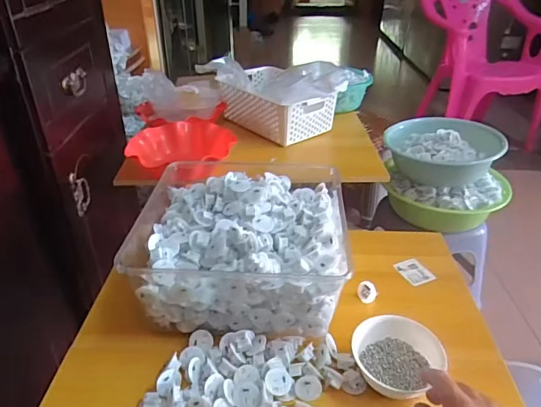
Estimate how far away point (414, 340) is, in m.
0.545
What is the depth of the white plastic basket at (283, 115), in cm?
116.5
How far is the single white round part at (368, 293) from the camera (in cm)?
71.3
